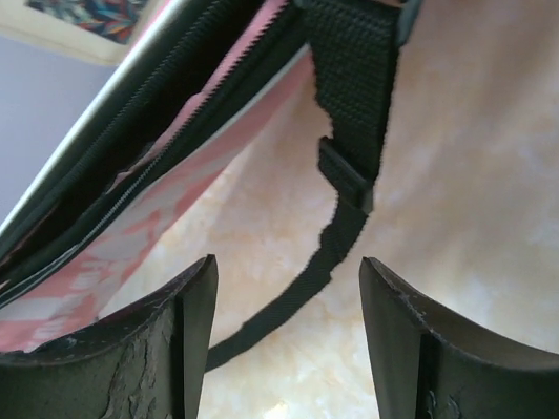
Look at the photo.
Tell me which of point (428, 315) and point (260, 264) sits nearer to the lens. Point (428, 315).
If I'm looking through this camera, how far away is point (478, 24)? Report lengths in cm. A rough figure will do. 21 centimeters.
Which is further off, point (368, 322) or point (337, 312)? Point (337, 312).
Given point (492, 143) and point (553, 231), return the one farther from the camera. Point (492, 143).
